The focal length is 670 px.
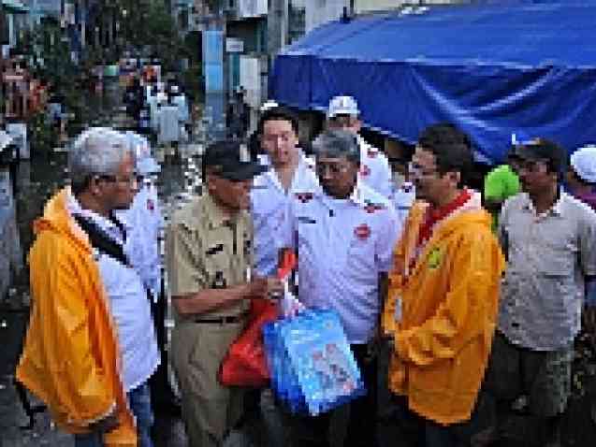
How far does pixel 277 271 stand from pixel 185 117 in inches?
505

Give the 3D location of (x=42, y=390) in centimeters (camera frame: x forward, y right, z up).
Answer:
(254, -97, -63)

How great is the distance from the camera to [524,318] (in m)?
3.46

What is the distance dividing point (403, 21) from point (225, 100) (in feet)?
50.8

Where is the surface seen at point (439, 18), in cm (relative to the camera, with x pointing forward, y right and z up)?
(958, 202, 294)

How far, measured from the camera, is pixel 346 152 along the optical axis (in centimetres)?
298

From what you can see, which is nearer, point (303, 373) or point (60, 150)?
point (303, 373)

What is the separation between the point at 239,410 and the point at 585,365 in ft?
8.96

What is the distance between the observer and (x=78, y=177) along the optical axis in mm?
2512

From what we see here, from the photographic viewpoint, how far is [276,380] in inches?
111

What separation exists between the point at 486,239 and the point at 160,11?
3479cm

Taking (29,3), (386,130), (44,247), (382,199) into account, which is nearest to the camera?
(44,247)

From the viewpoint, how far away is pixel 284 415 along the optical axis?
3318mm

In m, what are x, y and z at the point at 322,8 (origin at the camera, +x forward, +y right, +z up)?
(20.03, 0.73, 6.42)

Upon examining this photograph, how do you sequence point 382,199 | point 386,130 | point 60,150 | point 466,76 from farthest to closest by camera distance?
point 60,150, point 386,130, point 466,76, point 382,199

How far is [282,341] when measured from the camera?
9.09ft

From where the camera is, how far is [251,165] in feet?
9.16

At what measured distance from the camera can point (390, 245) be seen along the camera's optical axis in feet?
10.5

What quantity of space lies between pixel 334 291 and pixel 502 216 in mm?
1128

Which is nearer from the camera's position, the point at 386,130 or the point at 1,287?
the point at 1,287

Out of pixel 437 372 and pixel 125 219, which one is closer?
pixel 437 372

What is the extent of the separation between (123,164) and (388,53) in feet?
22.9

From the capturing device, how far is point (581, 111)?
187 inches
